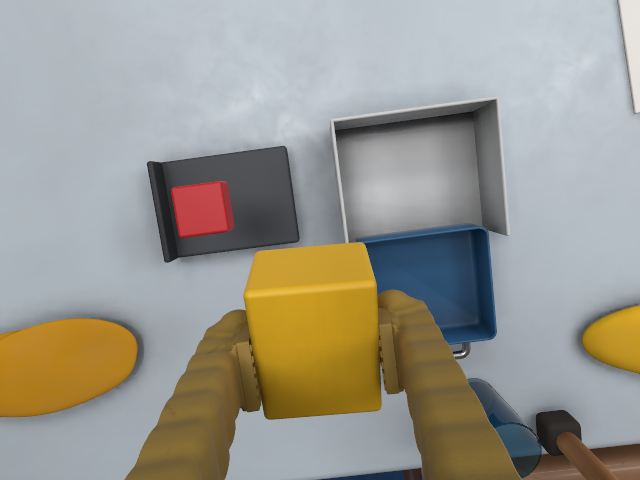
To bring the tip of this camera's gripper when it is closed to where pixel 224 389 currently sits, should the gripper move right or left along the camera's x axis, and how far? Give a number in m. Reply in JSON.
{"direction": "left", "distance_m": 0.034}

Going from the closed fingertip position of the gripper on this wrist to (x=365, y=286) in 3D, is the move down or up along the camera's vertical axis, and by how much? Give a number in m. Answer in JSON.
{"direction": "up", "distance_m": 0.033}

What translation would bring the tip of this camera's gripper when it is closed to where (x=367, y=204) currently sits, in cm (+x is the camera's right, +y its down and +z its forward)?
(6.0, -9.7, 32.7)

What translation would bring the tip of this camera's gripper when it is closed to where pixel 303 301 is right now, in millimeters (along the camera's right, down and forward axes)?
(-6, -27, -45)

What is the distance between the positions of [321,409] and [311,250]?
7.4cm

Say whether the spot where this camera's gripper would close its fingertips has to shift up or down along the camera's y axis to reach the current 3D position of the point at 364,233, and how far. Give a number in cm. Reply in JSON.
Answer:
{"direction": "up", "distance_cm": 6.0}

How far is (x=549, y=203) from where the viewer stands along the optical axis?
55.5cm

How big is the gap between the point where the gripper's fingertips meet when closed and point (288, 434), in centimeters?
43.1

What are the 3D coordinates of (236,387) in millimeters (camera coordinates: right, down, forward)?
(-35, 62, 186)

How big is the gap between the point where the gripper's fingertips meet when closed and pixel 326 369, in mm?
32

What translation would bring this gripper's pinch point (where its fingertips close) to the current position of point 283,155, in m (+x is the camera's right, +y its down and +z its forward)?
(-0.044, -0.155, 0.307)

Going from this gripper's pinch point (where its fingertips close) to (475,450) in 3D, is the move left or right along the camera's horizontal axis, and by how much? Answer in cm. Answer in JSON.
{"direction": "right", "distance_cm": 3.6}

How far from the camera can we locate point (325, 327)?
0.616 ft

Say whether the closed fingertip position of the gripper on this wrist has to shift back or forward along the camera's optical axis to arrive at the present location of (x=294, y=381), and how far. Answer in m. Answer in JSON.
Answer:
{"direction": "back", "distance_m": 0.030}

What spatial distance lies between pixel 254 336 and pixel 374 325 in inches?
2.03

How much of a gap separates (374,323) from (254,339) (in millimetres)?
52

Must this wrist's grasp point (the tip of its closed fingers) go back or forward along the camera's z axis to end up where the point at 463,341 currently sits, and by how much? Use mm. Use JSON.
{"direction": "forward", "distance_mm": 288}

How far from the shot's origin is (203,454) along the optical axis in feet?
0.395

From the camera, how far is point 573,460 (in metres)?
0.515

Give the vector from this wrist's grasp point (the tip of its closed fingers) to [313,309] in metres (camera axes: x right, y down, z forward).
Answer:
(-0.002, -0.023, -0.044)
